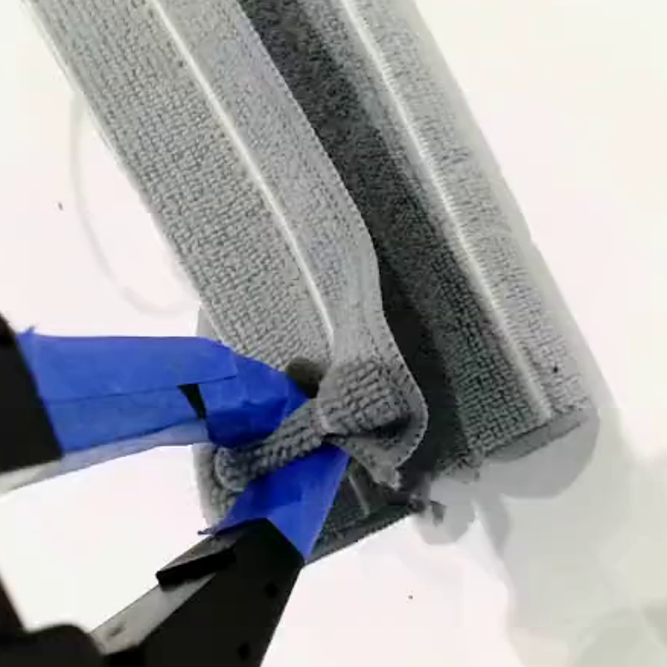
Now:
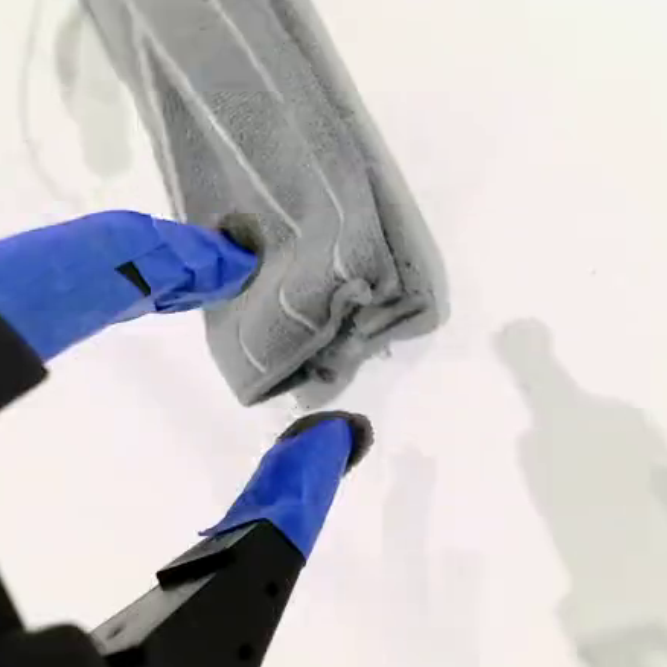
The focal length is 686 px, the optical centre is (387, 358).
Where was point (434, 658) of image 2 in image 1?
out of view
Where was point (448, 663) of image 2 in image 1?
out of view
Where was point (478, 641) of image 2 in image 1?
out of view
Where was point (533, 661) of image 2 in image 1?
out of view
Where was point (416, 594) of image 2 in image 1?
out of view
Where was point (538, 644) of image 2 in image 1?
out of view
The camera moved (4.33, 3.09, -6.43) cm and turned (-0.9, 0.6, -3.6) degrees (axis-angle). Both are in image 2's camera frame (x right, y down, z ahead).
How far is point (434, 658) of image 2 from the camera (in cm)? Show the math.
Same point in image 1: out of view, so can't triangulate
Estimated depth ≈ 24.8 cm
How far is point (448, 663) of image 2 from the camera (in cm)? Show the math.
Same point in image 1: out of view, so can't triangulate
Estimated depth ≈ 24.6 cm
